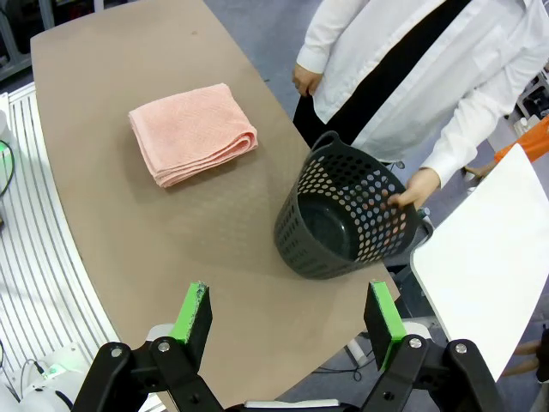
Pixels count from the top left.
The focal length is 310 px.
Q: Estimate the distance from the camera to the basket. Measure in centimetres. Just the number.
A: 71.8
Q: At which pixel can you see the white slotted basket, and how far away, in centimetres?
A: not found
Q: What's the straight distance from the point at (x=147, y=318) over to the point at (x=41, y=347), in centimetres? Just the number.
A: 33.5
